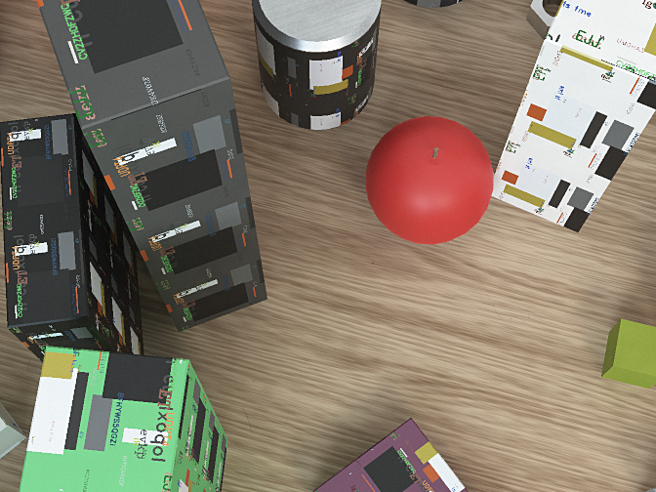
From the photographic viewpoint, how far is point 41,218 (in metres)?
0.511

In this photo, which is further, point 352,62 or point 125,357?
point 352,62

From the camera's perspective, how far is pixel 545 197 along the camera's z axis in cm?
67.2

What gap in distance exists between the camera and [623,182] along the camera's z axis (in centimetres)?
70.9

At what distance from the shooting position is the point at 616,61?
0.517 metres

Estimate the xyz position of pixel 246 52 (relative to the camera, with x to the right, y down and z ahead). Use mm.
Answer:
(-54, -128, 738)

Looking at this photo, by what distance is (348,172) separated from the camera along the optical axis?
71.0 cm

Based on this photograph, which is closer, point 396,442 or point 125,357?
point 125,357

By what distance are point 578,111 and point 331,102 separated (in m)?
0.171

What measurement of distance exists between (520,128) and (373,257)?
134 mm

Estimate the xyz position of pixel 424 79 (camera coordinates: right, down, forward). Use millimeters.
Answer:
(63, -109, 732)

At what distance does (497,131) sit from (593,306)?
129 millimetres

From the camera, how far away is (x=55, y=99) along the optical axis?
0.726 meters

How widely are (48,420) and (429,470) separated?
0.805 feet

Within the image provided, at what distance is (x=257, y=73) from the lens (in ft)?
2.405

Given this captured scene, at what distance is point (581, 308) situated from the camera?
0.681 metres
